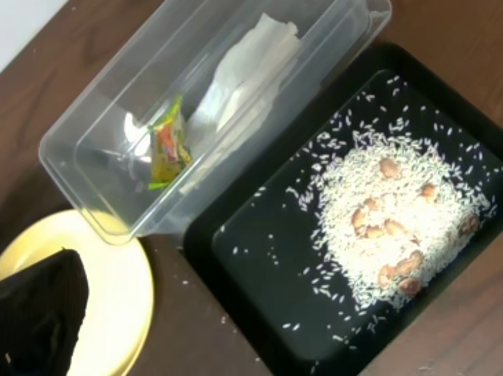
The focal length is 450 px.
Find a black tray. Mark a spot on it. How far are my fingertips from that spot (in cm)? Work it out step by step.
Where the fingertips would meet: at (299, 292), depth ≈ 9.5 cm
Black tray: at (254, 222), depth ≈ 42.9 cm
Forward = object depth - fingertip depth = 42.9 - 9.5 = 33.4 cm
Right of the fingertips ≈ -4.4 cm
Down from the fingertips ≈ 5.5 cm
Distance = sqrt(forward^2 + right^2 + down^2) = sqrt(33.4^2 + (-4.4)^2 + 5.5^2) = 34.1 cm
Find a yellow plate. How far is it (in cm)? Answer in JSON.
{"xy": [113, 332], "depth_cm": 43.4}
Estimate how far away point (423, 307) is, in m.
0.369
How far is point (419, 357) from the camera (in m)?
0.365
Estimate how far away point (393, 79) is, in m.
0.433
